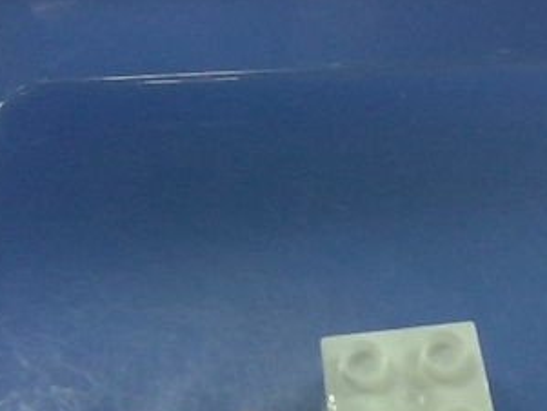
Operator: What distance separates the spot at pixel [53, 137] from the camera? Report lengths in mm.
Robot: ~233 millimeters
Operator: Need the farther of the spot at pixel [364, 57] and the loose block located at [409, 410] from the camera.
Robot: the spot at pixel [364, 57]
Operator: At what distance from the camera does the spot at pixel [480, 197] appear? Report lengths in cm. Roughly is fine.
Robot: ~21 centimeters
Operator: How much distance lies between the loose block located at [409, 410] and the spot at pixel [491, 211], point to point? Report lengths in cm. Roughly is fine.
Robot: ~7 centimeters
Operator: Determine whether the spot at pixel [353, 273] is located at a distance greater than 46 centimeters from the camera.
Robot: no
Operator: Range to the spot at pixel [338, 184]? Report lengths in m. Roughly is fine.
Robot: ~0.22 meters
